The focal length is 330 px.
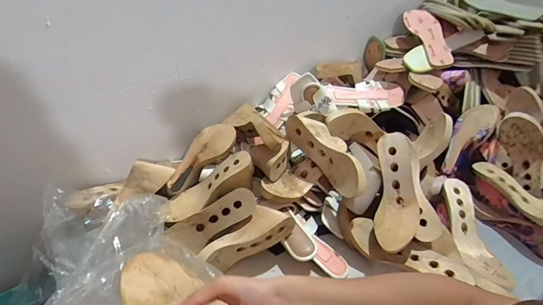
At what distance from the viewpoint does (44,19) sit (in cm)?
54.7

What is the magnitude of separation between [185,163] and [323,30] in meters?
0.495

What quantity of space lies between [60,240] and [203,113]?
1.322 ft

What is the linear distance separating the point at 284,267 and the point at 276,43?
0.527 m

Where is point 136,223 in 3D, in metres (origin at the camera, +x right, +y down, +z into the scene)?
(-0.251, 0.132, 0.618)

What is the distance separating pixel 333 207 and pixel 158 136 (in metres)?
0.441

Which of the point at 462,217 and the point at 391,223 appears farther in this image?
the point at 462,217

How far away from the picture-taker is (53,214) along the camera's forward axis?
0.630 metres

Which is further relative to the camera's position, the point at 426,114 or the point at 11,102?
the point at 426,114

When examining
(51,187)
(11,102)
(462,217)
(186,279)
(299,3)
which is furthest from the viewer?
(299,3)

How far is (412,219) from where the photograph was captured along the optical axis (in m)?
0.639

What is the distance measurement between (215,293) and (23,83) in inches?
20.51

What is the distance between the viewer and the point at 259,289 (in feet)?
1.105

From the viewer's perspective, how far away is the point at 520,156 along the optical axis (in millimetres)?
803

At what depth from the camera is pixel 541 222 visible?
0.669 m

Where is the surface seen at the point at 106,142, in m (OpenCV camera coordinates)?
(-0.358, -0.022, 0.721)

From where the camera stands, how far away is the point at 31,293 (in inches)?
24.49

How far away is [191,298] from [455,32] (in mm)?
965

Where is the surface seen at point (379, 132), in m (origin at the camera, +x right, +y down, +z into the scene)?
(0.260, -0.048, 0.799)

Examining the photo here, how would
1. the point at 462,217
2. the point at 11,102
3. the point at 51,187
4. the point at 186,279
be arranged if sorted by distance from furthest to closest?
the point at 462,217 → the point at 51,187 → the point at 11,102 → the point at 186,279

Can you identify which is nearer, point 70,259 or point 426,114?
point 70,259

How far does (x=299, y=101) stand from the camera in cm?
83.2

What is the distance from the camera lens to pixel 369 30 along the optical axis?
937 millimetres
